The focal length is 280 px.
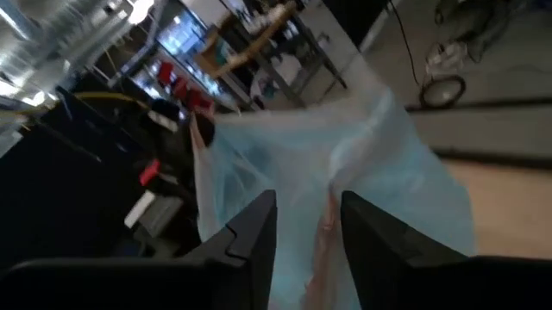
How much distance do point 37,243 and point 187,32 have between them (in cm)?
360.6

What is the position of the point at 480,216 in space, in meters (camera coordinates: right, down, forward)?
(0.346, 0.103, 0.473)

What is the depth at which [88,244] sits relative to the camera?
1694 mm

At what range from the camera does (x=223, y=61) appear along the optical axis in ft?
9.033

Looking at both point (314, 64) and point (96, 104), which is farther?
point (314, 64)

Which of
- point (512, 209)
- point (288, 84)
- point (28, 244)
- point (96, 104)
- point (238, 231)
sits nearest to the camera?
point (238, 231)

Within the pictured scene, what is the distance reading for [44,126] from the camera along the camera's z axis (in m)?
1.922

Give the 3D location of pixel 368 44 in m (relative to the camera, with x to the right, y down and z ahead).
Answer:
(1.039, -1.287, 3.197)

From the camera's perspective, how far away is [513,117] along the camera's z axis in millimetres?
1396

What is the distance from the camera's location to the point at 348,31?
308.8 cm

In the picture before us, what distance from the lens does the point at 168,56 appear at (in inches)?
170.16

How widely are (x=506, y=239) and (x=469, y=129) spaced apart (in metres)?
1.333

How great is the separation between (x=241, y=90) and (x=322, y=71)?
3.156 feet

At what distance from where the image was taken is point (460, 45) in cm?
202.3

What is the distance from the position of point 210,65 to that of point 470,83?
216.8 cm

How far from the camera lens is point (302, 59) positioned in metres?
2.979

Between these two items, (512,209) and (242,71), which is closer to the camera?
(512,209)

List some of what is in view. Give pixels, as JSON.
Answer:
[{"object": "bag", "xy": [323, 228]}]
